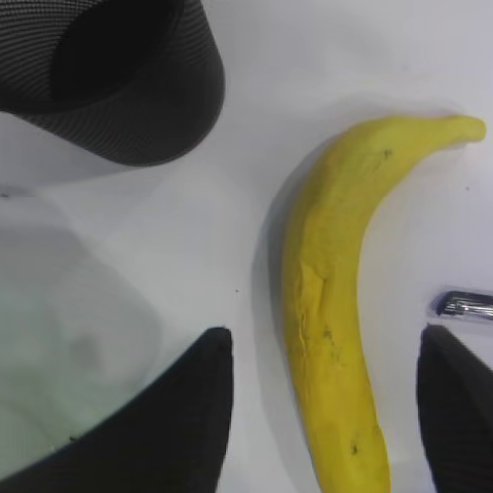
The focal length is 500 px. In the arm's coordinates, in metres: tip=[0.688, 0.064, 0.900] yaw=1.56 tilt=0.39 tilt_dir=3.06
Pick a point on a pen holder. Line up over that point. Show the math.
Pen holder: at (61, 61)
Spot straight below the gripper: (316, 311)
Offset right in the picture ≈ -0.119 m
Offset up in the picture ≈ 0.111 m
Picture right, in the arm's axes = (cos(yaw), sin(yaw)) = (cos(1.56), sin(1.56)) = (0.011, 1.000)
Picture up, in the arm's axes = (-sin(yaw), cos(yaw)) = (-1.000, 0.011)
Move = offset right × picture right + offset up × picture up = -0.119 × (0.011, 1.000) + 0.111 × (-1.000, 0.011) = (-0.112, -0.118) m
Target = tip + move = (0.688, 0.064) + (-0.112, -0.118) = (0.576, -0.054) m
Distance to move = √((-0.112)² + (-0.118)²) = 0.163 m
Lined up to begin with (within 0.02 m)? 0.163 ≥ 0.02, so no
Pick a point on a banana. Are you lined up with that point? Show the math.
Banana: at (339, 197)
Spot straight below the gripper: (316, 311)
Offset right in the picture ≈ 0.008 m
Offset up in the picture ≈ 0.048 m
Picture right, in the arm's axes = (cos(yaw), sin(yaw)) = (cos(1.56), sin(1.56)) = (0.011, 1.000)
Picture up, in the arm's axes = (-sin(yaw), cos(yaw)) = (-1.000, 0.011)
Move = offset right × picture right + offset up × picture up = 0.008 × (0.011, 1.000) + 0.048 × (-1.000, 0.011) = (-0.048, 0.009) m
Target = tip + move = (0.688, 0.064) + (-0.048, 0.009) = (0.640, 0.073) m
Distance to move = √((-0.048)² + 0.009²) = 0.049 m
Lined up (within 0.02 m)? 0.049 ≥ 0.02, so no
